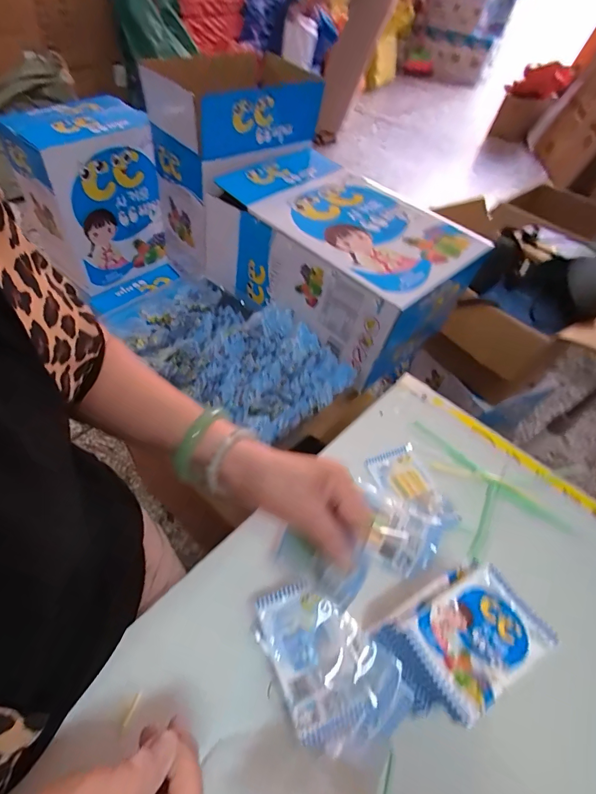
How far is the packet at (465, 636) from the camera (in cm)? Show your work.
Edge pixels: (417, 700), (524, 603)
Actual size ~ 11.6 cm
Size in pixels = sqrt((524 - 417)**2 + (700 - 603)**2) = 144 px
Focal length ~ 380 px
Depth = focal length * actual size / size in pixels = 380 * 11.6 / 144 = 30.6 cm
